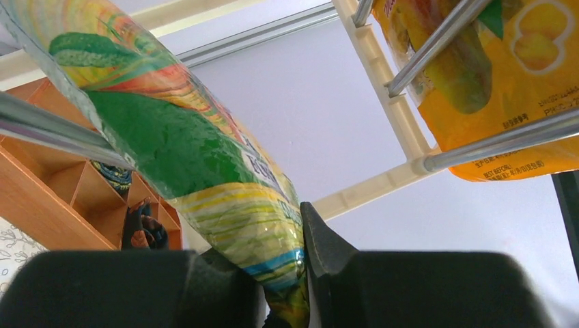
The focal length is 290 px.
Comparing how far the orange bag seen at 492,75 and the point at 466,210 are from the camera, the farther is the point at 466,210.
By my estimate, the point at 549,147 is 13.3 cm from the camera.
The estimated distance from the orange bag seen at 492,75 to the point at 549,147 is 4.2 cm.
Measured from the camera, the point at 521,230 sits behind the point at 27,21 by 70.6 cm.
The point at 35,83 has a depth from the camera of 33.2 cm.
The image puts the point at 489,15 at a depth of 12.0 cm.
Seen from the camera, the point at 216,144 lies at a depth of 7.9 cm.
The point at 466,210 lies at a distance from the point at 489,15 of about 75.7 cm.
